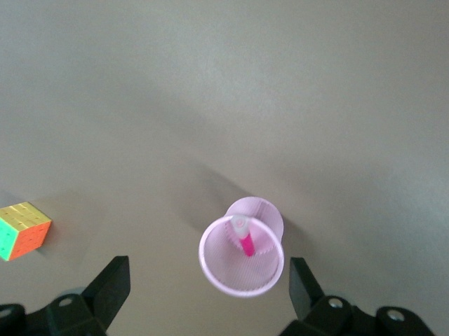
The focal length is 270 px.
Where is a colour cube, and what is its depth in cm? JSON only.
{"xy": [24, 227], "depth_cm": 41.7}
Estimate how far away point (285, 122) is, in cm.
33.9
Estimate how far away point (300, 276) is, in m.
0.13
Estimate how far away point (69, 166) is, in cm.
43.1
